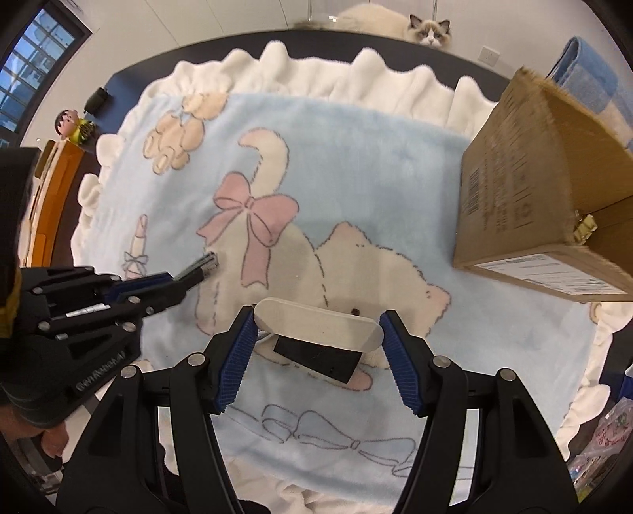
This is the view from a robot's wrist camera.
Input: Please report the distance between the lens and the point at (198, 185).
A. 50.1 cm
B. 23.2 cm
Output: B
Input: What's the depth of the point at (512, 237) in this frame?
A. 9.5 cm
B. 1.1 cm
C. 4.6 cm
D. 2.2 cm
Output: A
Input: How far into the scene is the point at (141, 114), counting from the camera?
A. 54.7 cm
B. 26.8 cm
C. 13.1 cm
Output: B
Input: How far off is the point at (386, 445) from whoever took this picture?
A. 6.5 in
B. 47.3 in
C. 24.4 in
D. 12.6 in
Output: A
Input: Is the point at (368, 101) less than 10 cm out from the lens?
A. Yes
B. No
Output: B
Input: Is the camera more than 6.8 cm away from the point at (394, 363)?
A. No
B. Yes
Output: B
